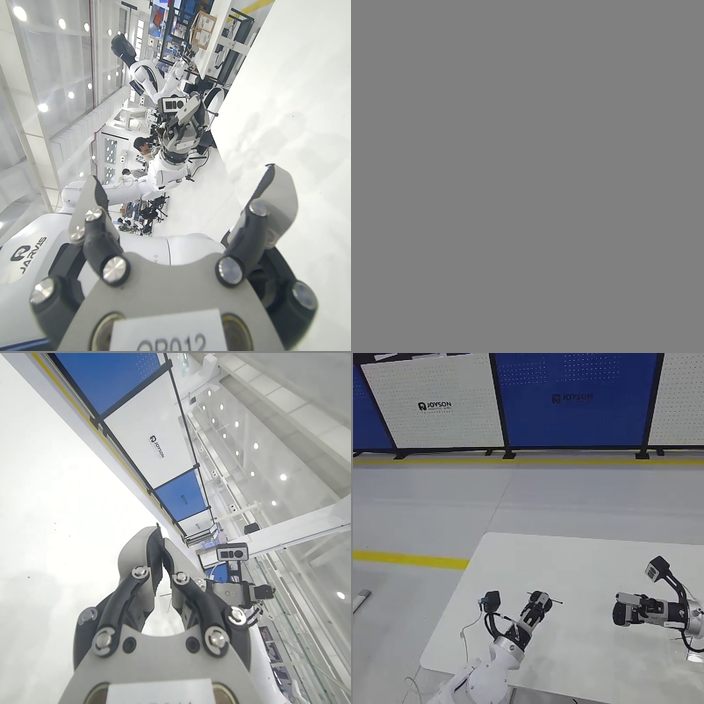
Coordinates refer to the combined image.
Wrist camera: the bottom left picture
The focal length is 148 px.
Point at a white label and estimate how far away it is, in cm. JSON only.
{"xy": [160, 692], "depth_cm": 4.6}
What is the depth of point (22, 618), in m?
0.159
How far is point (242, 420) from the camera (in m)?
4.522
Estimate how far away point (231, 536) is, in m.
4.743
